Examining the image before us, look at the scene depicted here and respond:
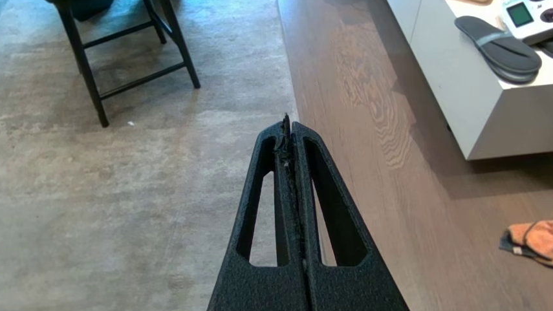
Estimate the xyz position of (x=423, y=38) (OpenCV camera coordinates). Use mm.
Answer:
(533, -425, 1559)

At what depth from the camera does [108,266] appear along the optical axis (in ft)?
4.070

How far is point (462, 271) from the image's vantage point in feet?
3.971

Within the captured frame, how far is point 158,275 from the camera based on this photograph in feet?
3.994

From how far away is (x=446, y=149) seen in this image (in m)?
1.488

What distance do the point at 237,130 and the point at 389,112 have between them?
57.9cm

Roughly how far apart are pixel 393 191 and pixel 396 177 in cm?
5.7

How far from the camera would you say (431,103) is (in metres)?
1.635

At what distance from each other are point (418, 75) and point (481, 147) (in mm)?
544

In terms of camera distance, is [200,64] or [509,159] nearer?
[509,159]

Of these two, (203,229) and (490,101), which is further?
(203,229)

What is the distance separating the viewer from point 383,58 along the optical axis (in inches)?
71.14

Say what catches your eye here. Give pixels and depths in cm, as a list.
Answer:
- cloth [535,241]: 122.1 cm

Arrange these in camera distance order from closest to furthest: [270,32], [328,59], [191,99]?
[191,99]
[328,59]
[270,32]

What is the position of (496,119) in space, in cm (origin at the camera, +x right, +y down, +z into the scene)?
(60.2, -9.7, 118.4)

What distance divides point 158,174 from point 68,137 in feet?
1.433

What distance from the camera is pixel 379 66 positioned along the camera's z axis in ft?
5.833

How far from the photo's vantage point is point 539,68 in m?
1.094
